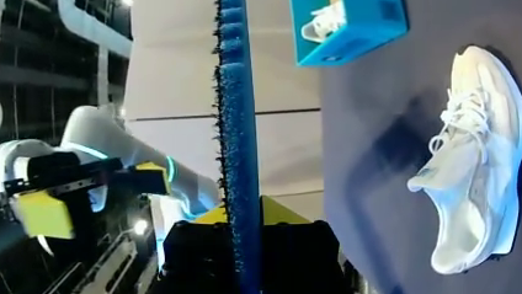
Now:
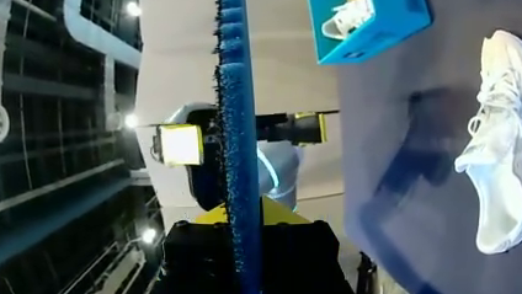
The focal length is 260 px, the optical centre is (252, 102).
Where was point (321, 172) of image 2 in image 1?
[303, 169]
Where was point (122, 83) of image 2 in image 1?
[116, 73]
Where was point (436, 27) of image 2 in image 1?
[412, 36]
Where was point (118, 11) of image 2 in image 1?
[113, 2]
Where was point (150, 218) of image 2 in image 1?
[142, 209]
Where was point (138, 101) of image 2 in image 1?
[127, 92]
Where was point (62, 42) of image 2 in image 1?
[56, 32]
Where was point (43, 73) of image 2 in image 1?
[37, 63]
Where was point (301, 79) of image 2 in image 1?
[289, 75]
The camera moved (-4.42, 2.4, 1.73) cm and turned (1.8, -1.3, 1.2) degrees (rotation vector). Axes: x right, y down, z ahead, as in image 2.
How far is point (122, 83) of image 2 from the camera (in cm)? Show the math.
In image 1: (116, 73)
Lens distortion: too large to triangulate
Depth by eye: about 631.9 cm
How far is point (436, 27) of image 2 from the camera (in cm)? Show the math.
In image 1: (412, 36)
Lens distortion: too large to triangulate
Depth by eye: about 39.6 cm
